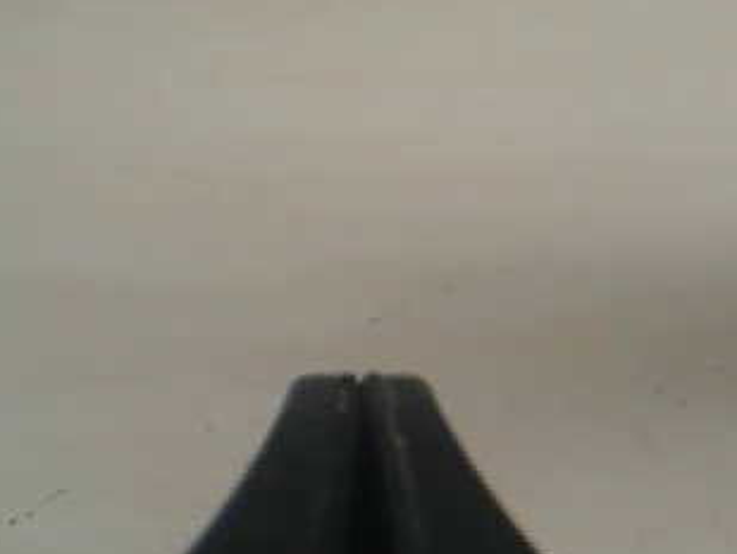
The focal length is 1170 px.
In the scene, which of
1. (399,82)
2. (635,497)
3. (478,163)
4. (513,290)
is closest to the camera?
(635,497)

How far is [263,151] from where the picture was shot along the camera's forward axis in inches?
17.97

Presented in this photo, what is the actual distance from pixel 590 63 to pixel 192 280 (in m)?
0.20

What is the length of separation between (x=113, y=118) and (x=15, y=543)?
20.4 cm

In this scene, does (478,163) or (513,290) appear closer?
(513,290)

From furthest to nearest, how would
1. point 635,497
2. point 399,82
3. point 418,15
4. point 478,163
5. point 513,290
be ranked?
point 418,15 > point 399,82 > point 478,163 > point 513,290 > point 635,497

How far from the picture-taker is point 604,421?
13.72 inches

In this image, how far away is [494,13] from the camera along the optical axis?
0.53 m

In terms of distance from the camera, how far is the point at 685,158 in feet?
1.45

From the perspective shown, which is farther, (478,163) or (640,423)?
(478,163)

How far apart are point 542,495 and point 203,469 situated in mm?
95

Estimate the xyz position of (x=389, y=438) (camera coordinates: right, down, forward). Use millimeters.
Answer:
(2, 14, 103)

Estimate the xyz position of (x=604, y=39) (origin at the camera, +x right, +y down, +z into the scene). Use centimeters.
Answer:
(10.4, -10.4, 51.0)

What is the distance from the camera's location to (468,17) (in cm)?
53.0

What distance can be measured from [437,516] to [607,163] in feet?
1.20

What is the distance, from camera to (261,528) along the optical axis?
0.09 metres

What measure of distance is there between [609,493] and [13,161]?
10.34 inches

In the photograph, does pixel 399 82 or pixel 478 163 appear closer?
pixel 478 163

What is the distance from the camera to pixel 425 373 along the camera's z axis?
0.36 m

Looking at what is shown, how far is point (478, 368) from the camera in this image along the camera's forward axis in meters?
0.36

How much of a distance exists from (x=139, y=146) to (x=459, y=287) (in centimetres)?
15.0

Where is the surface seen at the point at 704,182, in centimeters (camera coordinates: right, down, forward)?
(12.3, -3.5, 43.0)

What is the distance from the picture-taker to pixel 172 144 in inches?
18.23
